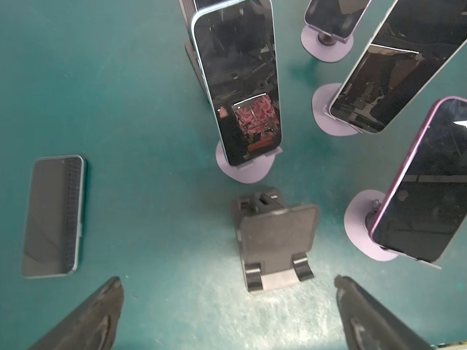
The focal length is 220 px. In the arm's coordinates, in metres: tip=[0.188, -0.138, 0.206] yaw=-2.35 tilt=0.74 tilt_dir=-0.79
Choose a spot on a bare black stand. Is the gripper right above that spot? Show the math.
Bare black stand: pixel (276, 240)
Spot straight below the gripper: (224, 253)
Offset right in the picture: about 0.047 m
Offset up in the picture: about 0.017 m
Picture right, in the arm's axes = (cos(yaw), sin(yaw)) = (cos(-2.35), sin(-2.35)) = (-0.703, -0.711)
Picture up, in the arm's axes = (-sin(yaw), cos(yaw)) = (0.711, -0.703)
Move = offset right * picture right + offset up * picture up = 0.047 * (-0.703, -0.711) + 0.017 * (0.711, -0.703) = (-0.021, -0.045) m
New position = tip + move = (0.188, -0.138) + (-0.021, -0.045) = (0.167, -0.183) m
Length of the move = sqrt((-0.021)^2 + (-0.045)^2) = 0.050 m
Lined up (within 0.02 m)? 0.050 >= 0.02, so no
